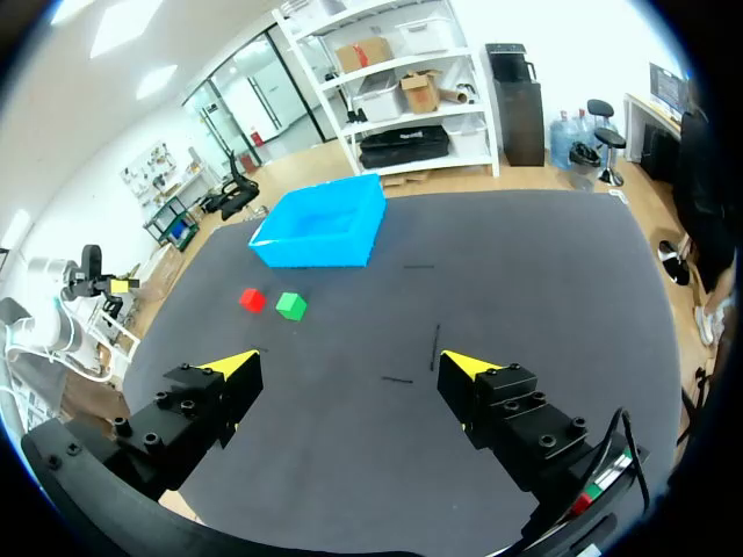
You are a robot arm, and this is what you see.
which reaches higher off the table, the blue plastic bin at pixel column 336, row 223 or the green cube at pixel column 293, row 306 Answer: It's the blue plastic bin.
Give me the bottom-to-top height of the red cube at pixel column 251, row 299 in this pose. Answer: It stands 2.7cm high.
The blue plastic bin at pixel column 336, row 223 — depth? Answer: Roughly 49.6cm from the viewpoint.
